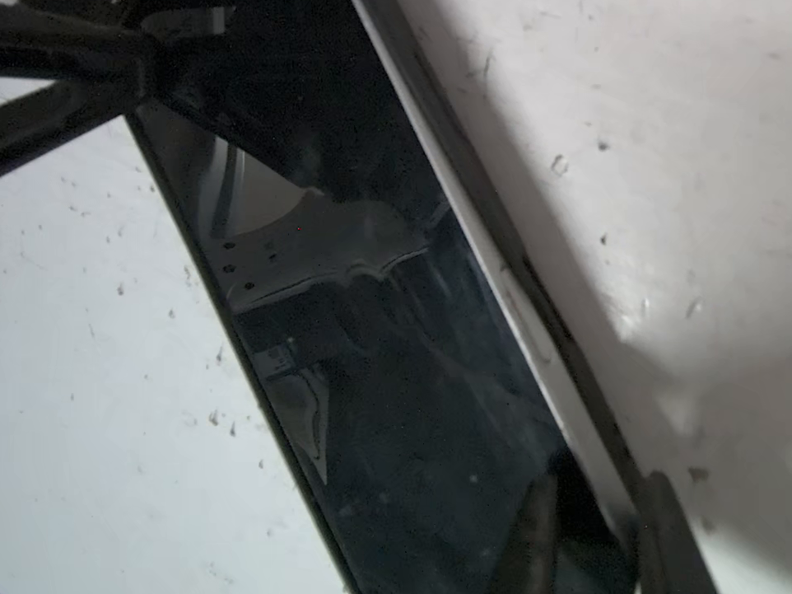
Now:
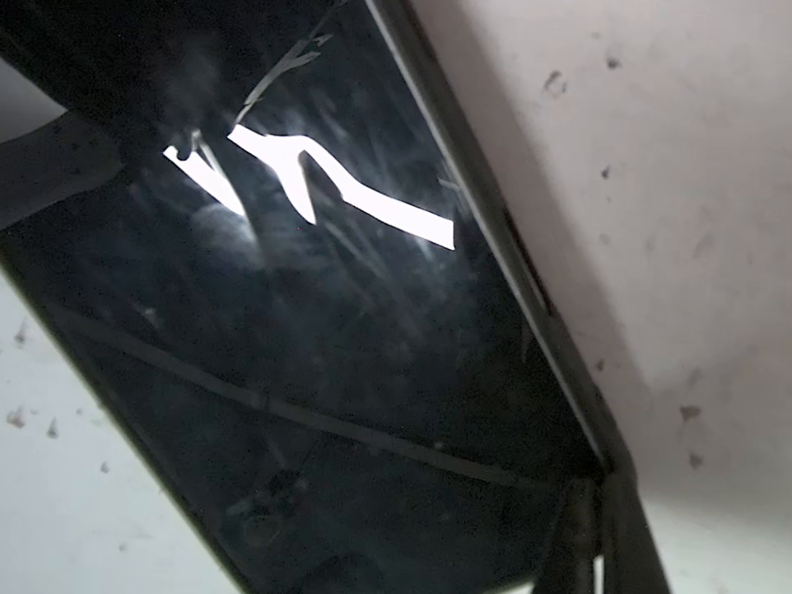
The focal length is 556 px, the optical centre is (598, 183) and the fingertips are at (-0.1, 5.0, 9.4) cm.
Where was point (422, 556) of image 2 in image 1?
[468, 588]
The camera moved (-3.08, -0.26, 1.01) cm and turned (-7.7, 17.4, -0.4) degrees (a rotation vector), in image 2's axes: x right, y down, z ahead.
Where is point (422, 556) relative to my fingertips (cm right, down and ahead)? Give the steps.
Same point in image 1: (468, 588)
Lens distortion: small
Without the rotation = (468, 588) rotated by (7.7, -17.4, 0.4) degrees = (288, 522)
Disparity in x = 288 − 422 = -134 px
Pixels from centre = 288 − 598 = -310 px
Depth = (focal length × move right − pixels from centre × move ahead) ÷ disparity = (556 × (-3.08) − (-310) × 1.01) ÷ (-134) = (-1712.48 − (-313.1)) ÷ (-134) = -1399.38 ÷ (-134) = 10.4 cm
Right of the camera ≈ -3.3 cm
Down from the camera ≈ 6.5 cm
From the fingertips = (right, down, depth) − fingertips = (-3.3, 6.5, 10.4) − (-0.1, 5.0, 9.4) = (-3.2, 1.5, 1.0) cm
If I closed now, would that point be between the fingertips? maybe
